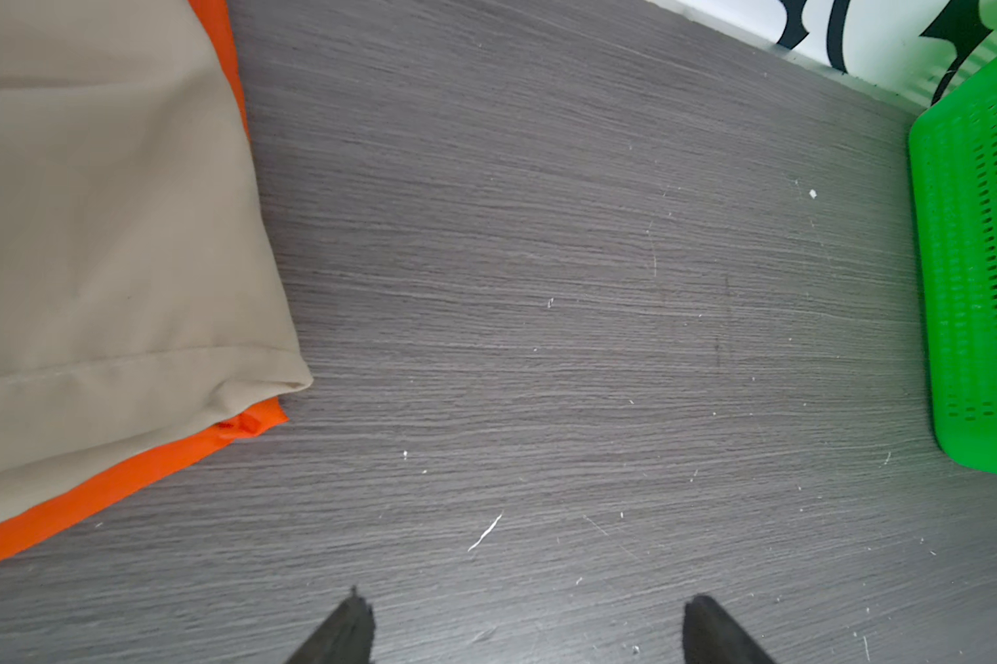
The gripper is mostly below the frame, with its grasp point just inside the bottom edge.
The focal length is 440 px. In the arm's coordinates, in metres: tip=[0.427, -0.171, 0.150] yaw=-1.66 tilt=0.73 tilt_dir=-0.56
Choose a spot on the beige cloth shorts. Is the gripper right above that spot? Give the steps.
Beige cloth shorts: at (49, 235)
Where the gripper would land: (414, 533)
Offset right in the image: about -0.119 m
Offset up in the image: about 0.094 m
Image right, in the arm's axes = (cos(yaw), sin(yaw)) = (cos(-1.66), sin(-1.66)) = (-0.089, -0.996)
Image up, in the arm's axes = (-sin(yaw), cos(yaw)) = (0.996, -0.089)
Move = offset right * image right + offset up * image up = -0.119 * (-0.089, -0.996) + 0.094 * (0.996, -0.089) = (0.104, 0.110) m
Target = tip + move = (0.427, -0.171) + (0.104, 0.110) = (0.531, -0.061) m
Length of the move = sqrt(0.104^2 + 0.110^2) = 0.151 m
Lined up (within 0.02 m)? 0.151 >= 0.02, so no
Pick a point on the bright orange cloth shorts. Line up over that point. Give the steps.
Bright orange cloth shorts: at (49, 522)
Where the gripper would land: (414, 533)
Offset right in the image: about -0.130 m
Offset up in the image: about 0.013 m
Image right, in the arm's axes = (cos(yaw), sin(yaw)) = (cos(-1.66), sin(-1.66)) = (-0.089, -0.996)
Image up, in the arm's axes = (-sin(yaw), cos(yaw)) = (0.996, -0.089)
Move = offset right * image right + offset up * image up = -0.130 * (-0.089, -0.996) + 0.013 * (0.996, -0.089) = (0.025, 0.128) m
Target = tip + move = (0.427, -0.171) + (0.025, 0.128) = (0.452, -0.043) m
Length of the move = sqrt(0.025^2 + 0.128^2) = 0.130 m
Lined up already (within 0.02 m)? 0.130 >= 0.02, so no
